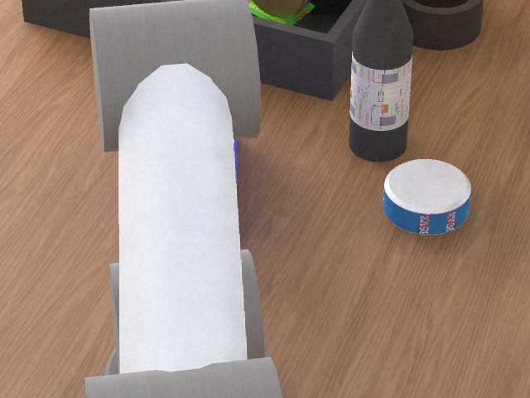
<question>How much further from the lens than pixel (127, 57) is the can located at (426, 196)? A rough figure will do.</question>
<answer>About 0.4 m</answer>
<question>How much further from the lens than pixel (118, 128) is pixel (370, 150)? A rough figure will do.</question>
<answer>About 0.5 m</answer>
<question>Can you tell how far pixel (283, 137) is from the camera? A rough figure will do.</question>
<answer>About 1.9 m</answer>
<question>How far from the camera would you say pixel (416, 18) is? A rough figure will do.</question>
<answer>About 2.0 m</answer>
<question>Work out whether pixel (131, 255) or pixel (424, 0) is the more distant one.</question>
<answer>Pixel (424, 0)</answer>
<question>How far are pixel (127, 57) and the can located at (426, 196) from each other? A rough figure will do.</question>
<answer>About 0.5 m</answer>
